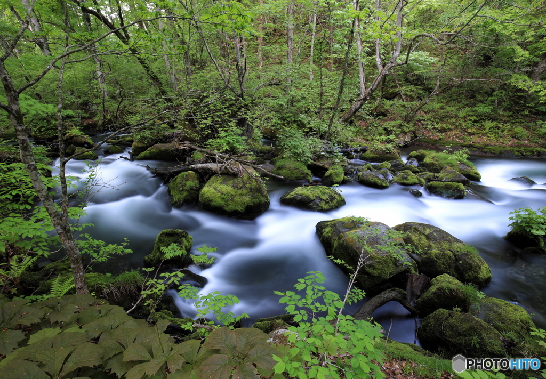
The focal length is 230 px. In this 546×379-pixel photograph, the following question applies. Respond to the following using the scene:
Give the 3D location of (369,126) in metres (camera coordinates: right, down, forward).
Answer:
(6.32, -4.13, 15.38)

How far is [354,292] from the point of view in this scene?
4.06 metres

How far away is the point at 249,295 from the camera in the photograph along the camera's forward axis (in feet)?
16.1

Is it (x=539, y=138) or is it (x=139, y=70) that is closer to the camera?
(x=139, y=70)

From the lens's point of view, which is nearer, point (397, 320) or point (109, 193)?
point (397, 320)

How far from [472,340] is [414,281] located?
1.21 metres

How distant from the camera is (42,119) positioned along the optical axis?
9852 mm

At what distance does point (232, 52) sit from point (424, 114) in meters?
14.9

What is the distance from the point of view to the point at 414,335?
3.81 m

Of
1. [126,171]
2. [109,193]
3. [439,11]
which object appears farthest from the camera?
[439,11]

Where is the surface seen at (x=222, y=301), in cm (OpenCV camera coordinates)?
(-63, 139, 291)

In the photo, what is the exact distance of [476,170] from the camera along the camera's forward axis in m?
10.7

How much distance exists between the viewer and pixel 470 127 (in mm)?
15773

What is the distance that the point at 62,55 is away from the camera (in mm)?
2217

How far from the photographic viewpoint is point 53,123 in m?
9.69

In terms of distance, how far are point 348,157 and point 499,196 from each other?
20.6ft

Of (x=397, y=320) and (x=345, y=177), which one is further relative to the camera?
(x=345, y=177)

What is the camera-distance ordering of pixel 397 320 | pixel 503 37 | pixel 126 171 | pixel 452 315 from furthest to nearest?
pixel 503 37, pixel 126 171, pixel 397 320, pixel 452 315

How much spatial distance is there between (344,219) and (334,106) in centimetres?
711

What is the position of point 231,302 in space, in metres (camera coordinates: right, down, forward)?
(-0.50, 1.38, 2.86)

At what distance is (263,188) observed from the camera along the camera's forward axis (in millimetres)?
7469

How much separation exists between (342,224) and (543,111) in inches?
751

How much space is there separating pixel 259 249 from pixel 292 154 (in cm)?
475
